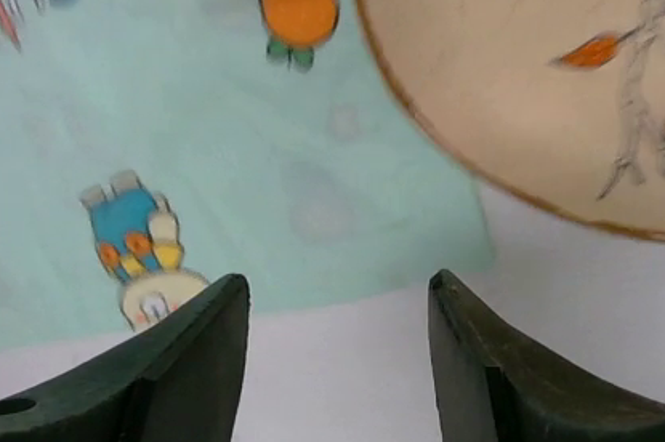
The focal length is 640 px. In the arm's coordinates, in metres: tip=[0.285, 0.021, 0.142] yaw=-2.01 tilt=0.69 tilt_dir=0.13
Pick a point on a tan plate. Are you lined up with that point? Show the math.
Tan plate: at (646, 20)
Where the gripper would land if lowered vertically: (468, 166)
Gap right in the picture ≈ 0.059 m
Gap up in the picture ≈ 0.056 m
Picture right, in the arm's axes = (cos(yaw), sin(yaw)) = (cos(-2.01), sin(-2.01)) = (-0.425, -0.905)
Picture up, in the arm's axes = (-sin(yaw), cos(yaw)) = (0.905, -0.425)
Move = gap right × picture right + gap up × picture up = 0.059 × (-0.425, -0.905) + 0.056 × (0.905, -0.425) = (0.026, -0.077) m
New position = tip + move = (0.285, 0.021) + (0.026, -0.077) = (0.311, -0.056) m
Distance to move = √(0.026² + (-0.077)²) = 0.081 m
Lined up (within 0.02 m)? 0.081 ≥ 0.02, so no
